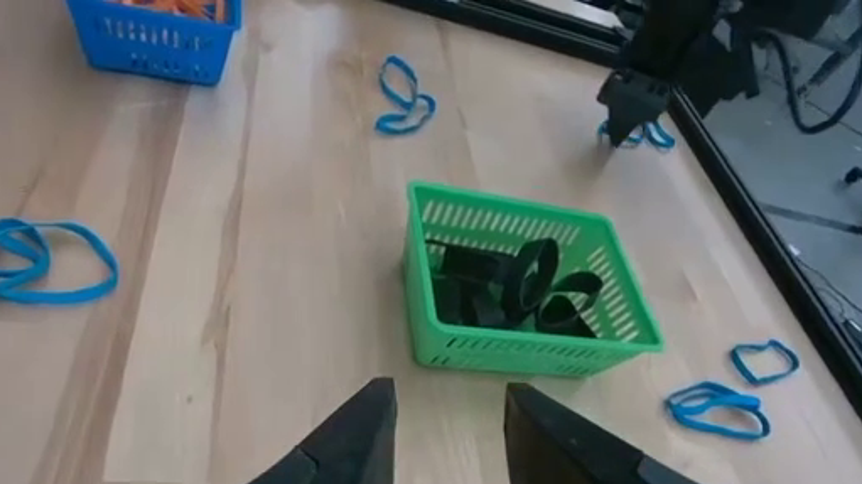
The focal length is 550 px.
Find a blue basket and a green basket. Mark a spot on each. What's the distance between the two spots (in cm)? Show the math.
Blue basket: at (139, 41), depth ≈ 37.7 cm
Green basket: at (464, 218), depth ≈ 36.3 cm
Difference in the image plane ≈ 25.7 cm
Depth difference = 37.7 − 36.3 = 1.4 cm
Total distance = √(difference in the image plane² + depth difference²) = √(25.7² + 1.4²) = 25.7 cm
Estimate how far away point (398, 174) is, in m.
0.431
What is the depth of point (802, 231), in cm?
246.9
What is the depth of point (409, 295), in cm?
34.6
